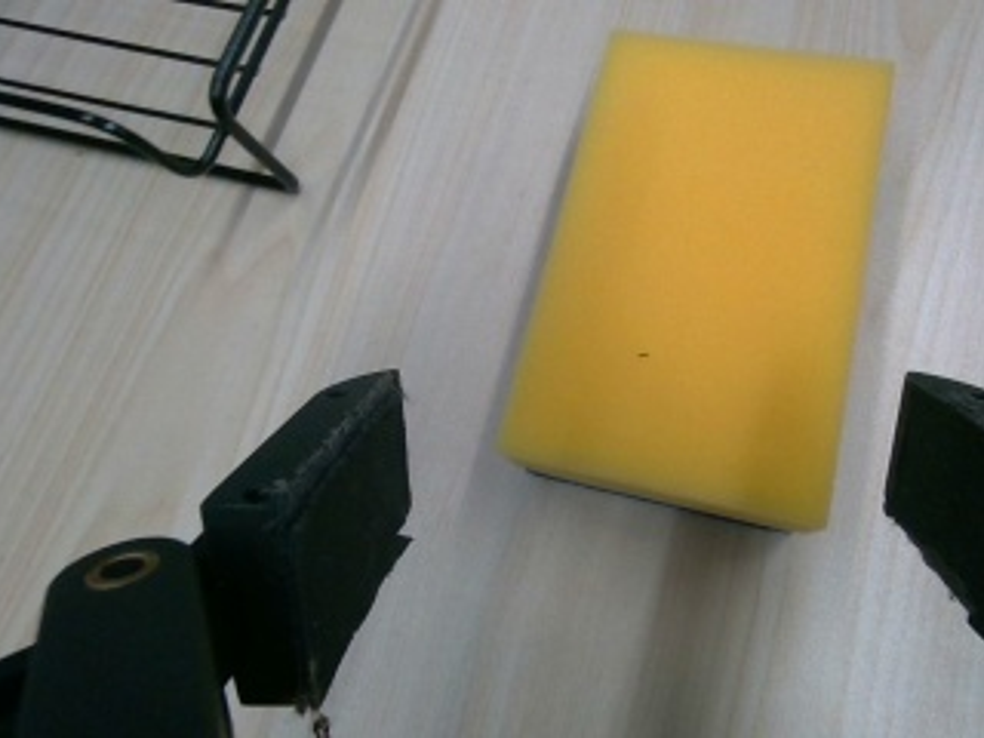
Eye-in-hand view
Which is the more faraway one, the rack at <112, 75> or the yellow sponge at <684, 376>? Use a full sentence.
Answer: Looking at the rack at <112, 75> and the yellow sponge at <684, 376>, the one further back is the rack.
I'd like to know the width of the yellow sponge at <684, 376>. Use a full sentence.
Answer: A grasp on the yellow sponge at <684, 376> requires a jaw opening of about 6.7 cm.
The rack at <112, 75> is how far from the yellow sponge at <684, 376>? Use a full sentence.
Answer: Going straight from the yellow sponge at <684, 376> to the rack at <112, 75> covers 22.4 cm.
